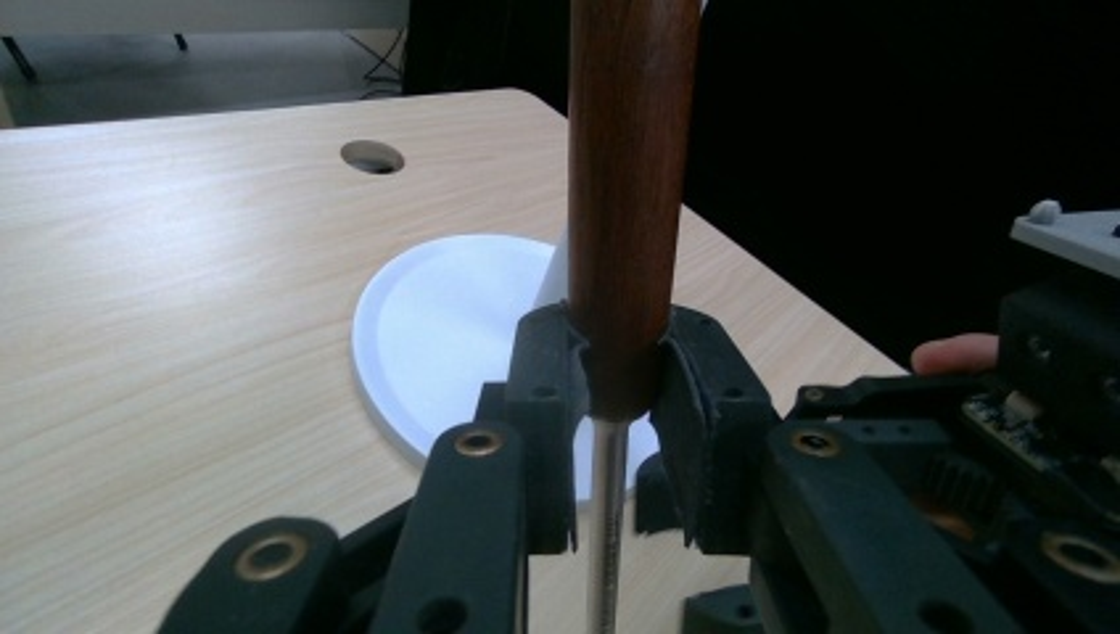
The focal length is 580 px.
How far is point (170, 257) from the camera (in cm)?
32.3
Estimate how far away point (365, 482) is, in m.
0.265
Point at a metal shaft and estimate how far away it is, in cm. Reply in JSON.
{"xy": [611, 431], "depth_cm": 9.6}
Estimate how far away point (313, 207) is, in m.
0.391
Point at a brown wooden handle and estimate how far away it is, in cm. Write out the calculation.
Position in the image: (632, 33)
Opposite edges: (568, 208), (676, 211)
Size in pixels = √((676 − 568)² + (211 − 208)²) = 108 px
Real size ≈ 1.6 cm
Distance = focal length × real size ÷ size in pixels = 580 × 1.6 ÷ 108 = 8.6 cm
